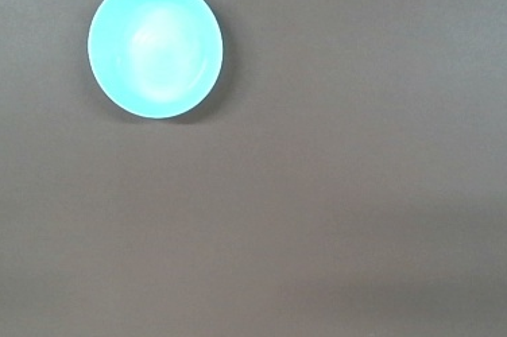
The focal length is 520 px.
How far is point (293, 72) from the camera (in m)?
0.508
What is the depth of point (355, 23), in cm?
49.6
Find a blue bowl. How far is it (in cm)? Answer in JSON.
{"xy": [155, 42], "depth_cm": 48.6}
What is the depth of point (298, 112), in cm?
51.7
